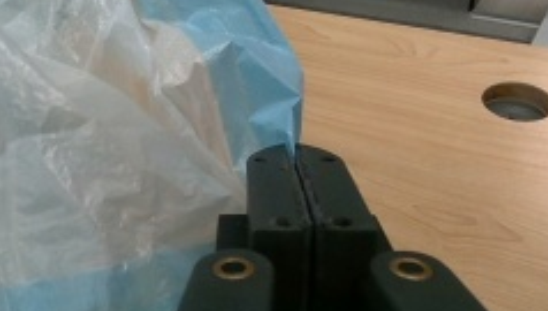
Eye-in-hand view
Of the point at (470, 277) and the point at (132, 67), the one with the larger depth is the point at (470, 277).
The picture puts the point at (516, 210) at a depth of 12.1 in.
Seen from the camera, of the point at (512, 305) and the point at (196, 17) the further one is the point at (512, 305).
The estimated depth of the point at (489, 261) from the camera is 11.2 in.
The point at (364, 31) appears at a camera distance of 19.2 in.
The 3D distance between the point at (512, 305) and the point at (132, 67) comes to 8.9 in.
